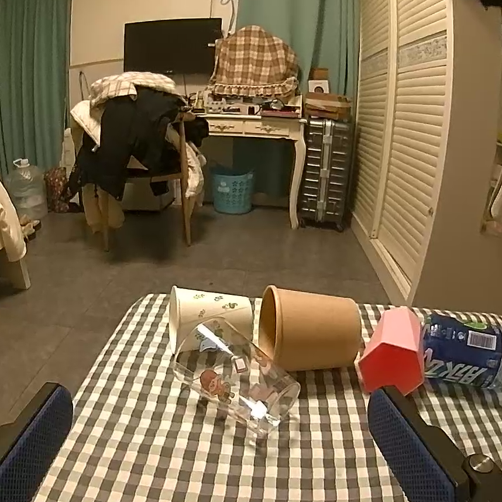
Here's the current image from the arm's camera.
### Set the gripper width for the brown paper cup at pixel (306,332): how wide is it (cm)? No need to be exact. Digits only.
8

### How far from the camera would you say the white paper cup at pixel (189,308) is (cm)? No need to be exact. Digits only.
36

